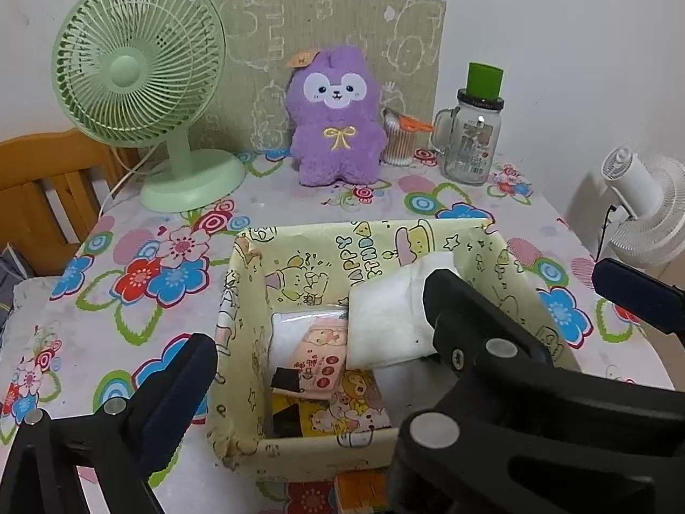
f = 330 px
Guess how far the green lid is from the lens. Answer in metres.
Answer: 0.397
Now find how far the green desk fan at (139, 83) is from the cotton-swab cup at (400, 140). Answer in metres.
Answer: 0.381
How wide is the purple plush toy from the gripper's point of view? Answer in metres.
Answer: 0.131
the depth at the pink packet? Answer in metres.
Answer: 0.216
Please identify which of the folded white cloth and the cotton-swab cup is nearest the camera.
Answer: folded white cloth
